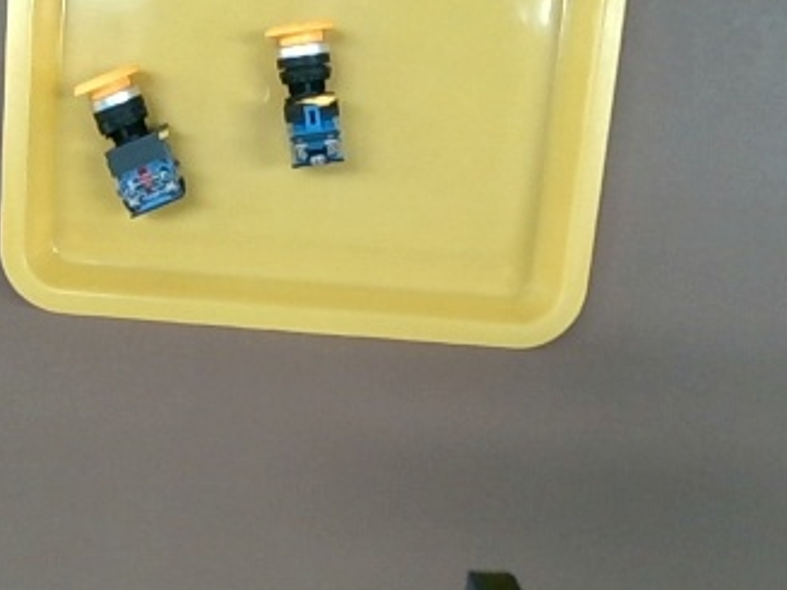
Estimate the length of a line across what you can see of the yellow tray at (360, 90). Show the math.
True span: about 33.5 cm
Opposite edges: (7, 62), (610, 111)
Span in pixels = sqrt((610 - 7)^2 + (111 - 62)^2) = 605 px
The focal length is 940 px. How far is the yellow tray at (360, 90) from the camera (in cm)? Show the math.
Distance from the camera = focal length * true span / span in pixels = 940 * 33.5 / 605 = 52.0 cm
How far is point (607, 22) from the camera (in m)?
0.51
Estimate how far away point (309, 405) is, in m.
0.57
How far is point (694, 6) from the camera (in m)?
0.53
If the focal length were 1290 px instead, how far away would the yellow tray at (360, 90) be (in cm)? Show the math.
Distance from the camera = focal length * true span / span in pixels = 1290 * 33.5 / 605 = 71.4 cm
